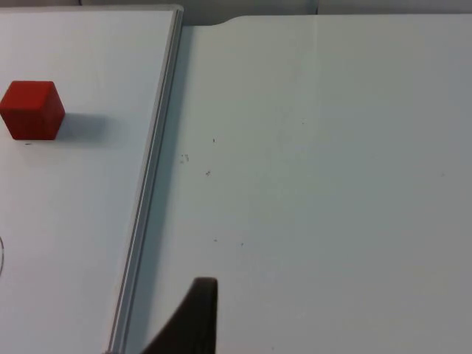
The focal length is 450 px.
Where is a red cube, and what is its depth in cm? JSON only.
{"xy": [32, 110], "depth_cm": 50.2}
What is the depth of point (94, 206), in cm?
47.7
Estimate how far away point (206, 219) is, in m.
0.470
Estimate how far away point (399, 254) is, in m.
0.436
